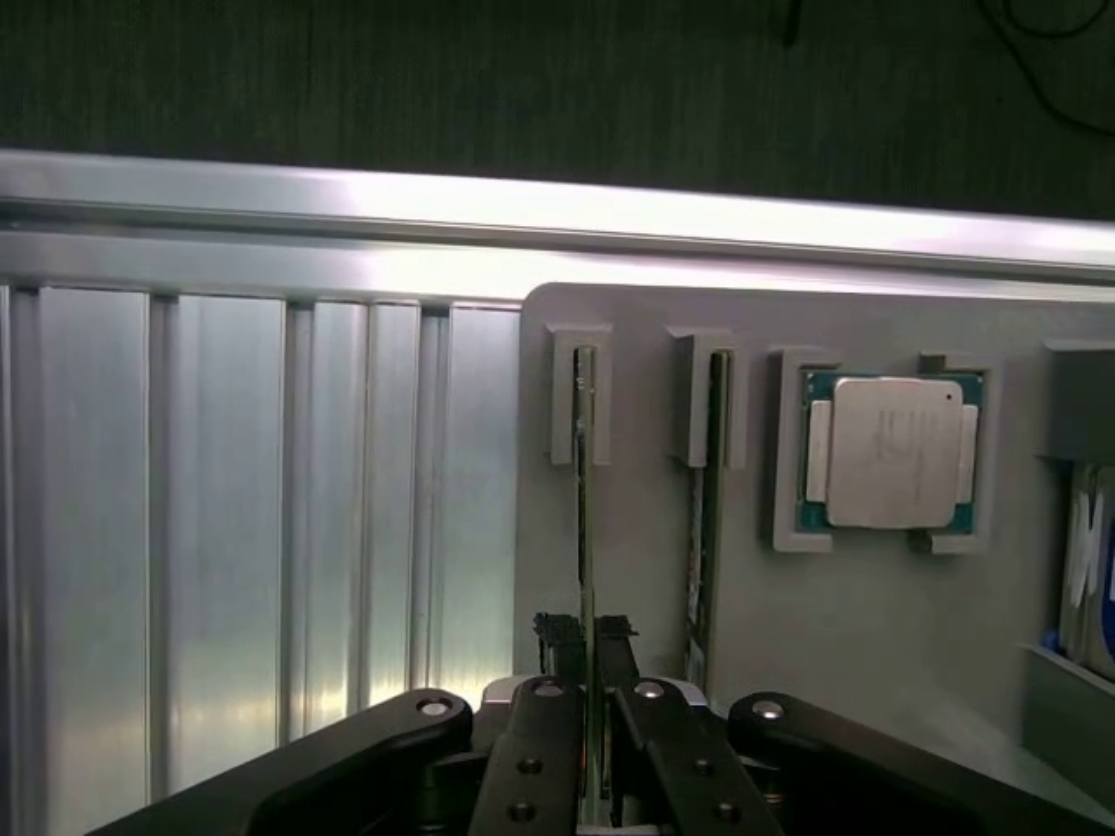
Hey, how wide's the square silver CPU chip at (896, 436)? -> Close to 0.038 m.
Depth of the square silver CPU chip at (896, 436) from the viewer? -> 0.188 m, roughly.
